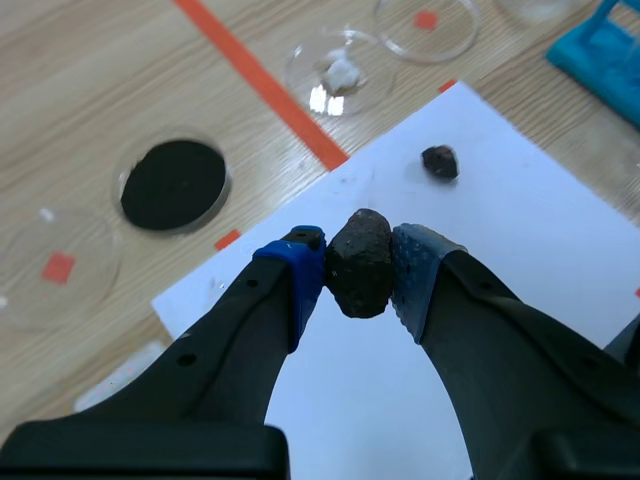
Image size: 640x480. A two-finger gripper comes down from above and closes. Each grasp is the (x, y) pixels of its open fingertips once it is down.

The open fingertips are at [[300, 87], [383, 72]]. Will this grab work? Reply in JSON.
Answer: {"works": true}

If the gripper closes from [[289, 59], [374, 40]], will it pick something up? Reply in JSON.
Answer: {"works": false, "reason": "slips"}

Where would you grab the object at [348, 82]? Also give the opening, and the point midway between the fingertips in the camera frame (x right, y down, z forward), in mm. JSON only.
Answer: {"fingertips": [[298, 87], [385, 68]], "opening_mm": 76, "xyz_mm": [15, -142, 329]}

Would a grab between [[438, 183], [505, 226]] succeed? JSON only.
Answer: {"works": false, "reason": "misses"}

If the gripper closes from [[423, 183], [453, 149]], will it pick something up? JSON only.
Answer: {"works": true}

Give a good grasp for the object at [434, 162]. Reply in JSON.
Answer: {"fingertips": [[417, 186], [457, 145]]}

